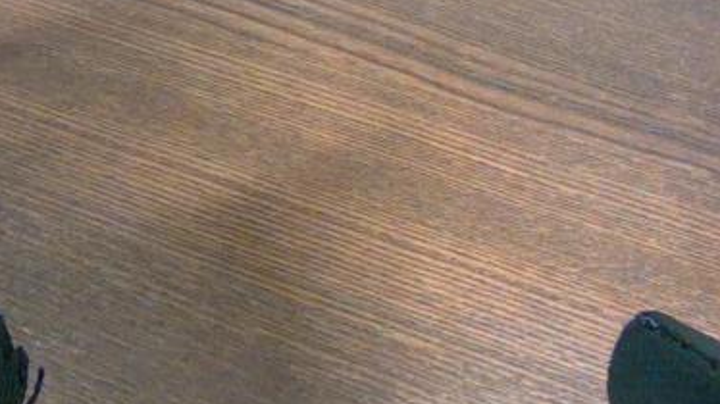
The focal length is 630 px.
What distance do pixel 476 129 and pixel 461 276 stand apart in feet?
0.207

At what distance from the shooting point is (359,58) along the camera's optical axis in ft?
0.849

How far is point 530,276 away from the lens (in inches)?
8.73

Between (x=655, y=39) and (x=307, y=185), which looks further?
(x=655, y=39)

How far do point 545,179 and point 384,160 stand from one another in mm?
62

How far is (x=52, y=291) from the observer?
195 millimetres

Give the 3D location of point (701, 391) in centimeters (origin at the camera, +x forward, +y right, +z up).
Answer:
(7.8, 4.1, -2.3)

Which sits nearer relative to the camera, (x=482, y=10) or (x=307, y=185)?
(x=307, y=185)

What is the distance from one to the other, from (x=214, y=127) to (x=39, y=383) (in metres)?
0.107

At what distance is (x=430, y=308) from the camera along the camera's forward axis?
0.211 metres

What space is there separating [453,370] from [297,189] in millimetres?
82

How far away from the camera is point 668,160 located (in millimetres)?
254

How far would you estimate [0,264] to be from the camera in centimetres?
19.7

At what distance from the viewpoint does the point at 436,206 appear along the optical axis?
0.230 m

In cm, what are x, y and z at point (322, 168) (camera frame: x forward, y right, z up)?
(23.1, -1.4, 1.2)

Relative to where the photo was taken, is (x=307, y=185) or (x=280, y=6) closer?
(x=307, y=185)

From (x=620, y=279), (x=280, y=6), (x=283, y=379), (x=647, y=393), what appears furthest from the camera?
(x=280, y=6)

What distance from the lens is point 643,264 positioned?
230 millimetres

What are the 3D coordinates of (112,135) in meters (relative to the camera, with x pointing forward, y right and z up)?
(0.226, -0.092, 0.025)

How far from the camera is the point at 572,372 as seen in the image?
0.208m

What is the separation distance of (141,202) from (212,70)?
0.064 metres

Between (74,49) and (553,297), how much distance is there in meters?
0.205

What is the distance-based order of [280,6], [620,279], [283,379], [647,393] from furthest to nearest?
[280,6], [620,279], [283,379], [647,393]
